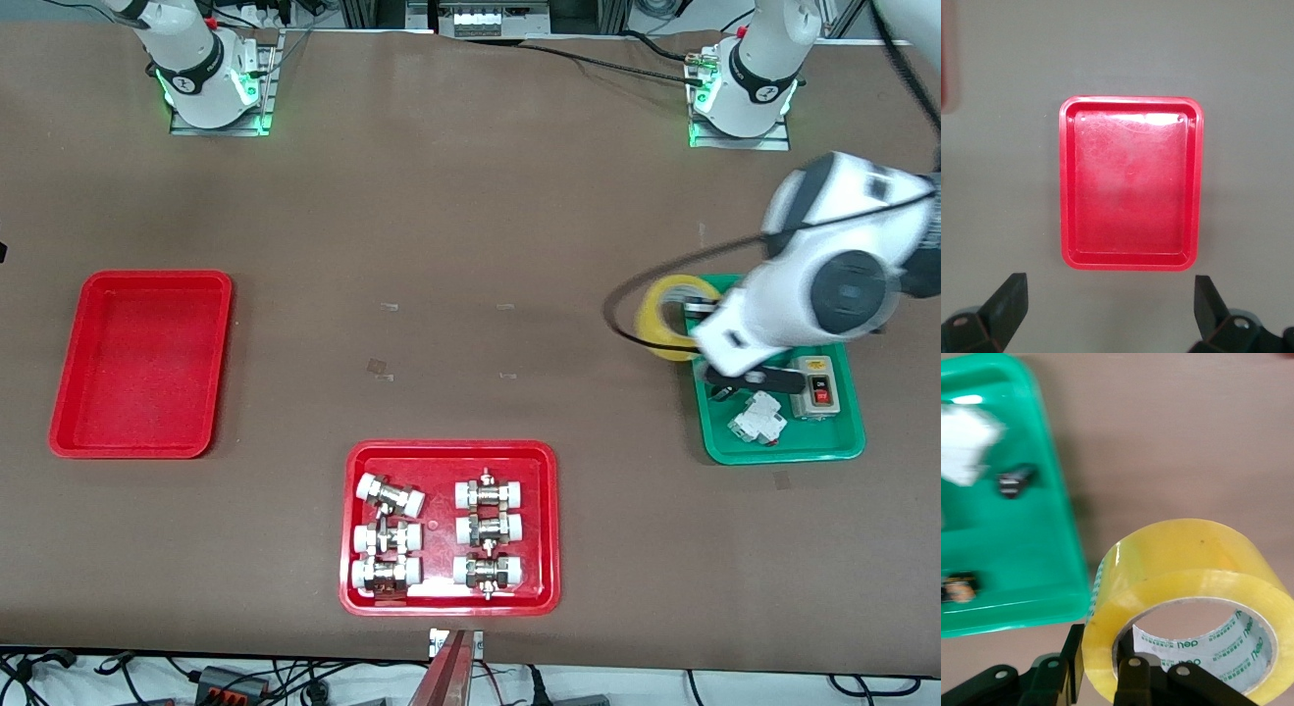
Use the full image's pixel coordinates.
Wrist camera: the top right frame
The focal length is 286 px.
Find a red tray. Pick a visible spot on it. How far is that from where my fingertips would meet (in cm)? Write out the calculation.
Where the fingertips would meet: pixel (1113, 281), depth ≈ 16.4 cm
Red tray: pixel (1131, 185), depth ≈ 56.4 cm
Ahead = object depth − fingertip depth = 56.4 − 16.4 = 40.0 cm
Right of the fingertips ≈ 0.8 cm
Down from the fingertips ≈ -4.5 cm
Total distance = √(ahead² + right² + down²) = √(40.0² + 0.8² + (-4.5)²) = 40.3 cm
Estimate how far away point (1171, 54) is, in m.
0.534
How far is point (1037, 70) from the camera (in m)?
0.539
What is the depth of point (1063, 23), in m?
0.528
